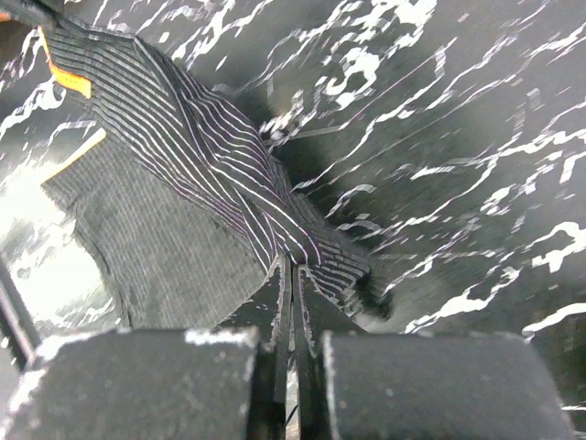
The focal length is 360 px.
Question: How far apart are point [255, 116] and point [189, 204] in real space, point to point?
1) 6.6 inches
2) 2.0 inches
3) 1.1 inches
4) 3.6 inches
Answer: 4

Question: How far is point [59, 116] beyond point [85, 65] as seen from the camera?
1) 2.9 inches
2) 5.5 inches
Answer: 2

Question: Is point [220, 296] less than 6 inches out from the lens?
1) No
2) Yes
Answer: 1

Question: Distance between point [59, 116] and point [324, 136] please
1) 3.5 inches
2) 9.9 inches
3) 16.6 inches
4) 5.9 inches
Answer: 2

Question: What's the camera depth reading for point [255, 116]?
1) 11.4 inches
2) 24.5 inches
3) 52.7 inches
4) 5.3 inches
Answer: 1

